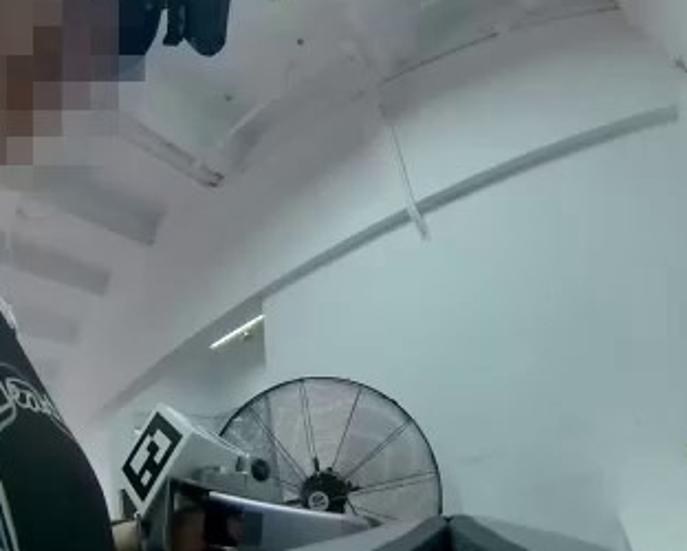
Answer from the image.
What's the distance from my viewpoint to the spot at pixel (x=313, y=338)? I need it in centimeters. Estimated at 155.4 centimeters.
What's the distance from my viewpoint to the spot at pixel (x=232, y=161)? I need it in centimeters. Estimated at 258.5 centimeters.
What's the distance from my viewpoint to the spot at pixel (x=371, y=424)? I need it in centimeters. Estimated at 90.4 centimeters.
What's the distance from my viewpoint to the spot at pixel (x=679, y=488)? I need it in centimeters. Estimated at 50.3 centimeters.
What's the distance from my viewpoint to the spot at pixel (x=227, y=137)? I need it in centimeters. Estimated at 240.3 centimeters.
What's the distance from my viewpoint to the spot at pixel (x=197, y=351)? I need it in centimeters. Estimated at 221.1 centimeters.
